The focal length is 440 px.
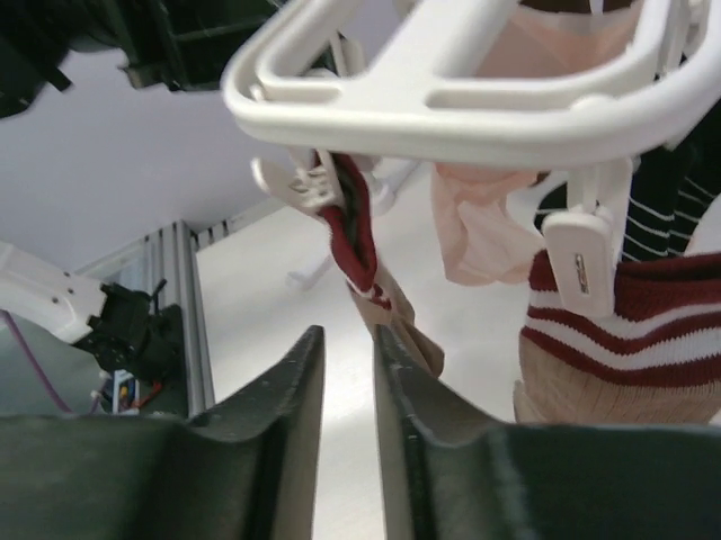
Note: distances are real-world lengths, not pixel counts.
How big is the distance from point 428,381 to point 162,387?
59.0 centimetres

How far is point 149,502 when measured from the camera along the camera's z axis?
0.030 meters

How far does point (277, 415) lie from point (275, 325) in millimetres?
547

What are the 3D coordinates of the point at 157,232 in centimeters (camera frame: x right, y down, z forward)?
(-38.2, -7.8, 82.6)

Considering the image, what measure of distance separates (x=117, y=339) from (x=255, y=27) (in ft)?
1.461

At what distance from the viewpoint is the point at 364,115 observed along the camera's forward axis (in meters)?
0.110

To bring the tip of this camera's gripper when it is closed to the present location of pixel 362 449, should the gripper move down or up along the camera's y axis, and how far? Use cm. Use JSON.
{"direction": "down", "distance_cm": 16.8}

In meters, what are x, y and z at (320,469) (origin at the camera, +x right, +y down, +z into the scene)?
(-0.043, 0.212, 0.474)

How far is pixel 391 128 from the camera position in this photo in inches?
4.23

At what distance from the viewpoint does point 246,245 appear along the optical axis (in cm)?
72.7

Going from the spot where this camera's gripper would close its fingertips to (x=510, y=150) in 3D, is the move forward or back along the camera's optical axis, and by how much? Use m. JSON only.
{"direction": "back", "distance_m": 0.051}

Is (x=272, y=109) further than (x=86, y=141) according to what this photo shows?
No

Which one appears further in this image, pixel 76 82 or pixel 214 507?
pixel 76 82

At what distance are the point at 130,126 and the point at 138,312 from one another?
31.8cm

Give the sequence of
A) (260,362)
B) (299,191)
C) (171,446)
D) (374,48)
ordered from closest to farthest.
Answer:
(171,446)
(299,191)
(260,362)
(374,48)

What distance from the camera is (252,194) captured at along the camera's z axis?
839 millimetres

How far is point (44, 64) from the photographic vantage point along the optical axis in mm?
264

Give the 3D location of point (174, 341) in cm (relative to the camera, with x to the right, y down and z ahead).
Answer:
(-26.9, 9.8, 63.5)

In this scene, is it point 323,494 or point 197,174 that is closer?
point 323,494

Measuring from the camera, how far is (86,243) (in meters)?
0.800

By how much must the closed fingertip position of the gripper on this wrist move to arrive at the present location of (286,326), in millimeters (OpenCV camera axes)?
(-96, 52, 453)

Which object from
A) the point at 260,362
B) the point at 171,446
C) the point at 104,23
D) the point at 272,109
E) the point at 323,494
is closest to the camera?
the point at 171,446

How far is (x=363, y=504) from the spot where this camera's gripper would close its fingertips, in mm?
359

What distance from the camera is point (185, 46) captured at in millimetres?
203

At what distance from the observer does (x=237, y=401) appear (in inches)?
3.27

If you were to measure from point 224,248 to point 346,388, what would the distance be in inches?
14.02

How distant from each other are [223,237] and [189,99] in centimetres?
23.1
